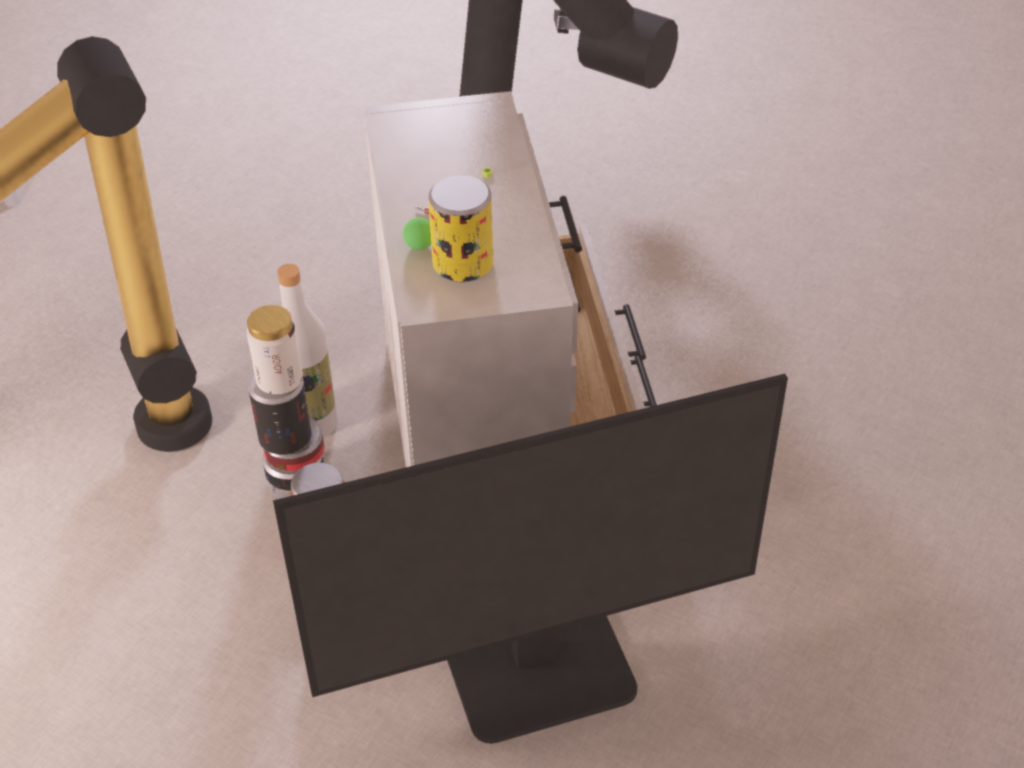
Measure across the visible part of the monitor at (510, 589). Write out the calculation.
True size ≈ 58.1 cm
Endpoints: (301, 642), (762, 527)
Size in pixels = √((762 - 301)² + (642 - 527)²) = 475 px
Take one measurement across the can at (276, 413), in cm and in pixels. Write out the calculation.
True size ≈ 7.2 cm
Endpoints: (254, 417), (307, 408)
Size in pixels = √((307 - 254)² + (417 - 408)²) = 54 px
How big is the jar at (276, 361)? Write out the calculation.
True size ≈ 12.2 cm
Endpoints: (266, 305), (283, 393)
Size in pixels = √((283 - 266)² + (393 - 305)²) = 90 px
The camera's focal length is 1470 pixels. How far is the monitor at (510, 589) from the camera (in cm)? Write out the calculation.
Distance from the camera = focal length · true size / size in pixels = 1470 · 58.1 / 475 = 179.8 cm
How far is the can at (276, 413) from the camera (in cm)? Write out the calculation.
Distance from the camera = focal length · true size / size in pixels = 1470 · 7.2 / 54 = 196.0 cm
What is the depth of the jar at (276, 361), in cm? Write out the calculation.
Distance from the camera = focal length · true size / size in pixels = 1470 · 12.2 / 90 = 199.3 cm
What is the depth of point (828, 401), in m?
2.236
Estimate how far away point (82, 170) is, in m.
2.669
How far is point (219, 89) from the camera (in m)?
2.845
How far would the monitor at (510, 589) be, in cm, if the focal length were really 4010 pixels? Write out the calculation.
Distance from the camera = focal length · true size / size in pixels = 4010 · 58.1 / 475 = 490.5 cm
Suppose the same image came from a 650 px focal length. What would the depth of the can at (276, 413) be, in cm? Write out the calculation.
Distance from the camera = focal length · true size / size in pixels = 650 · 7.2 / 54 = 86.7 cm
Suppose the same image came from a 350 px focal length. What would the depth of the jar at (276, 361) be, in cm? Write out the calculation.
Distance from the camera = focal length · true size / size in pixels = 350 · 12.2 / 90 = 47.4 cm
